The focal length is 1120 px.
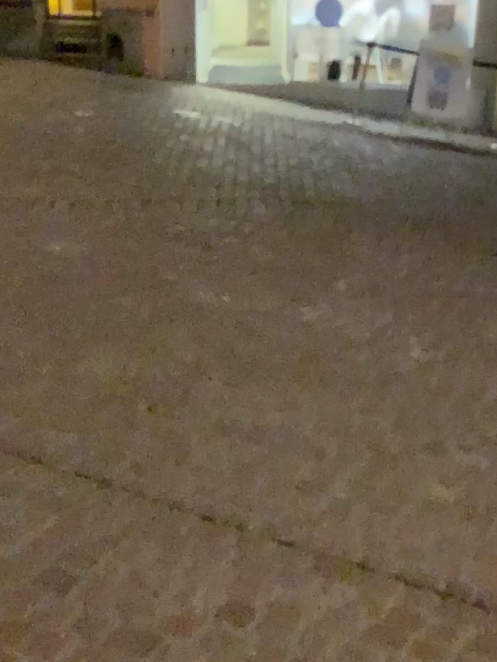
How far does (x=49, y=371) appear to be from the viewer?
3765mm

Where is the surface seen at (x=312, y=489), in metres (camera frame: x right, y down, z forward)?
(0.18, 0.43, 3.06)

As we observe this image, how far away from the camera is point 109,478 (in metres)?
2.99

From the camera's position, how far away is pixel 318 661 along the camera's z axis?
2.24 m

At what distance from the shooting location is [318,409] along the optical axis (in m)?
3.70

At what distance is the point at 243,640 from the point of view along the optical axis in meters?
2.29

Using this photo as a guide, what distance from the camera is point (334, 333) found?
4.56m

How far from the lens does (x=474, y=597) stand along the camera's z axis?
2.56 metres

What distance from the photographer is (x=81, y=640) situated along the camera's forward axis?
88.3 inches

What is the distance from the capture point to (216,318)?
181 inches
